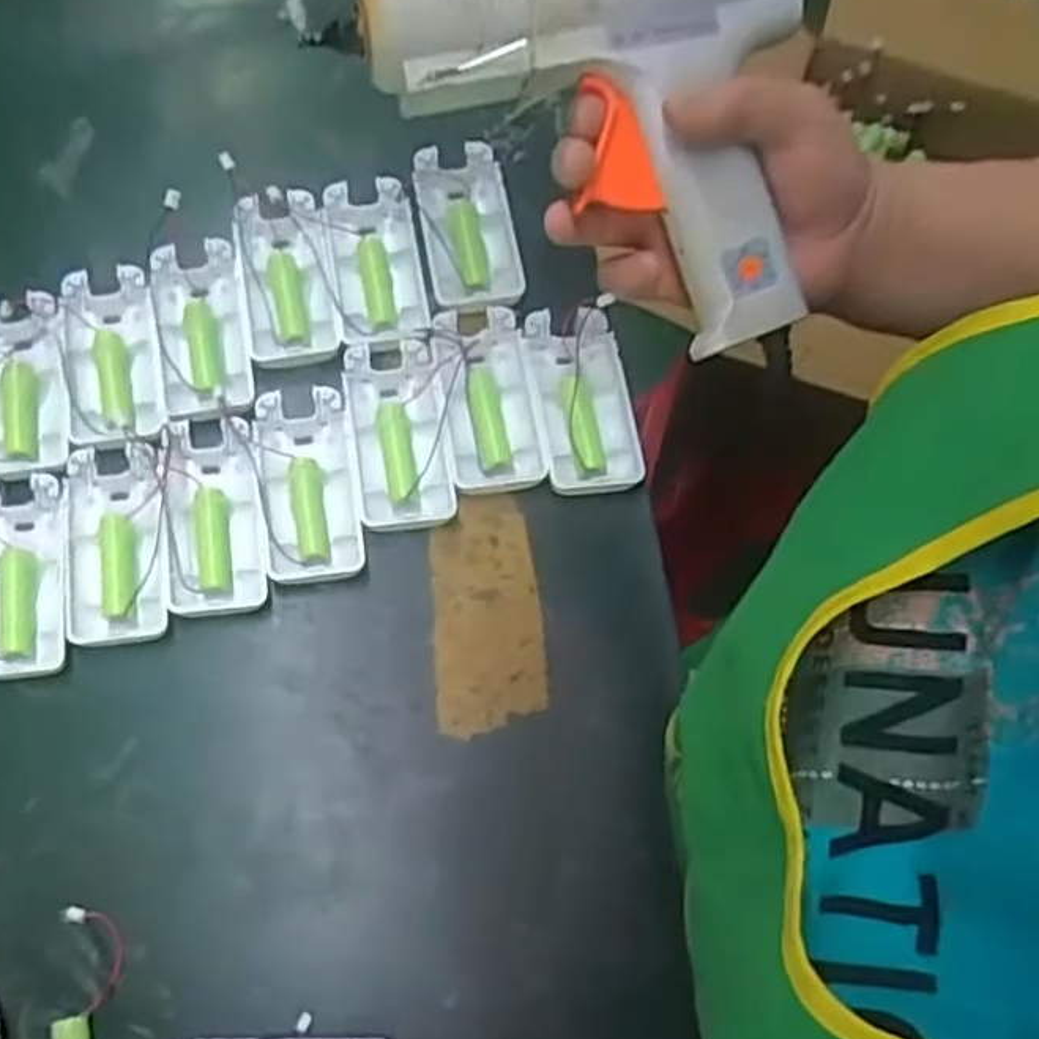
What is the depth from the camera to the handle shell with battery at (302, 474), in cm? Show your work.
Edges: (313, 387), (335, 581)
True size across the view ≈ 9.3 cm
Apparent size = √((335 - 313)² + (581 - 387)²) = 195 px
Focal length ≈ 960 px
Depth = focal length · true size / apparent size = 960 · 9.3 / 195 = 45.8 cm
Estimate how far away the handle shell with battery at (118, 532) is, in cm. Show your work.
Edges: (127, 443), (127, 646)
True size across the view ≈ 9.5 cm
Apparent size = 646 - 443 = 203 px
Depth = focal length · true size / apparent size = 960 · 9.5 / 203 = 44.9 cm
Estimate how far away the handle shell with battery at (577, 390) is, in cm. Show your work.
Edges: (581, 307), (616, 493)
True size across the view ≈ 9.1 cm
Apparent size = √((616 - 581)² + (493 - 307)²) = 189 px
Depth = focal length · true size / apparent size = 960 · 9.1 / 189 = 46.2 cm
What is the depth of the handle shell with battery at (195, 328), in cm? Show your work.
Edges: (209, 239), (232, 412)
True size across the view ≈ 8.7 cm
Apparent size = √((232 - 209)² + (412 - 239)²) = 175 px
Depth = focal length · true size / apparent size = 960 · 8.7 / 175 = 47.7 cm
